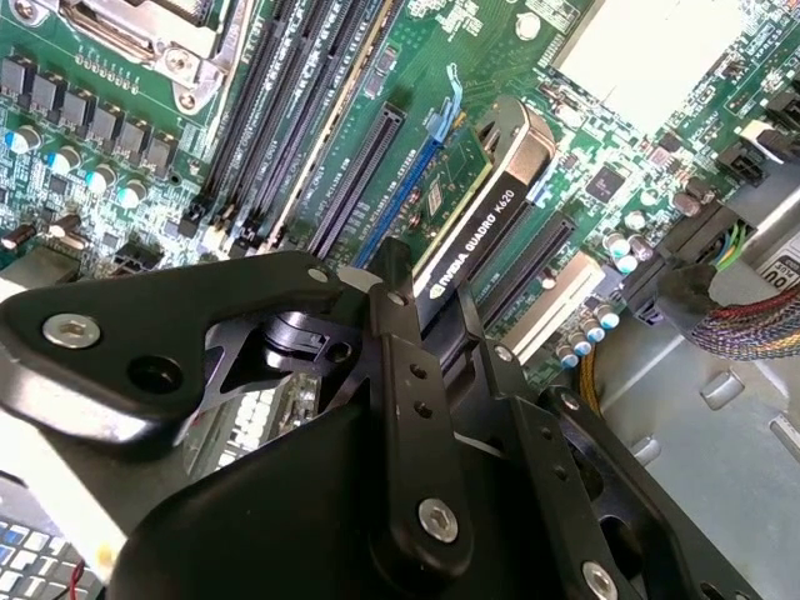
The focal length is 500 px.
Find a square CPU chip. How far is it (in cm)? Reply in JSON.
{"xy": [606, 181], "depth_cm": 19.5}
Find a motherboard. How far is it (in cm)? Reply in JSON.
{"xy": [151, 128], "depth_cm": 18.5}
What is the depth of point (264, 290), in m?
0.095
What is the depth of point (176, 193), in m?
0.199
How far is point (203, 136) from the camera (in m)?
0.187
